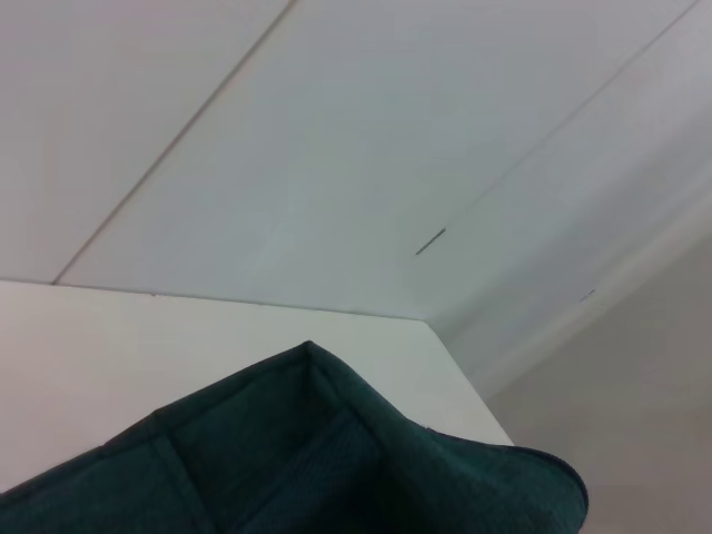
Question: Estimate depth: the spot at 345,339. No need to be exact.
Answer: 28 in

Question: If I'm looking through this camera, how far away is the spot at 680,46? No need to be exact.
Answer: 26 in

Question: distance the spot at 78,268 and the spot at 51,261
No need to be exact.
Answer: 1 in

Question: I want to know how far the spot at 673,295 is from the camera. No need to be exact.
Answer: 60 in

Question: Looking at this photo, is the spot at 51,261 farther from the camera than the spot at 199,79? Reply YES or NO.
Answer: YES

